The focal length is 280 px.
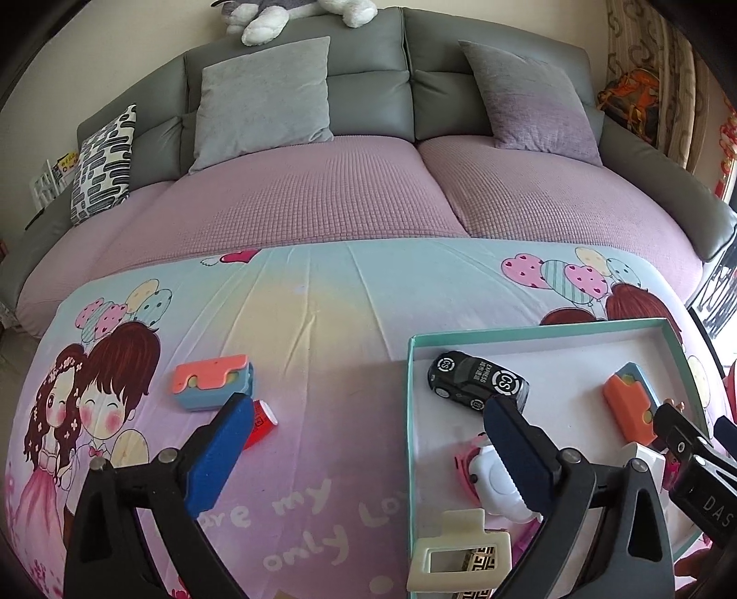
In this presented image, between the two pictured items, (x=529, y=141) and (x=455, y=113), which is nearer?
(x=529, y=141)

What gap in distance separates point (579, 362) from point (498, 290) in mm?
104

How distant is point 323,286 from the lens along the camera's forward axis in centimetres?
26.7

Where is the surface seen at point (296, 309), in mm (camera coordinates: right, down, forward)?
(-64, -7, 250)

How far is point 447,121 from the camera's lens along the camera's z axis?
2.154ft

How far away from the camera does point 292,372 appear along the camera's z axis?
211 millimetres

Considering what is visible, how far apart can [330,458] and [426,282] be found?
6.95 inches

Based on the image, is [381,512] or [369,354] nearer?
[381,512]

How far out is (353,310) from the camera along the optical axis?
9.66 inches

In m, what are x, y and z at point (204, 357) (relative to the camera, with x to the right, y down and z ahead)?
(-0.145, 0.035, 0.222)

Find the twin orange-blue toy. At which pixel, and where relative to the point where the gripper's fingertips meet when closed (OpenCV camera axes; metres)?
[213,381], offset (-0.116, 0.014, 0.058)

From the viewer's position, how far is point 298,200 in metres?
0.404

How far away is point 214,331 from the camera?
240 millimetres

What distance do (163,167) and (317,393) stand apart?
1.027 metres

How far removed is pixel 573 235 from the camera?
1.144 ft

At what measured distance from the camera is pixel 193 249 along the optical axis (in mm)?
363

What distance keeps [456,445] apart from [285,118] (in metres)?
0.745

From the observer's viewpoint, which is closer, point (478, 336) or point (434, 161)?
point (478, 336)
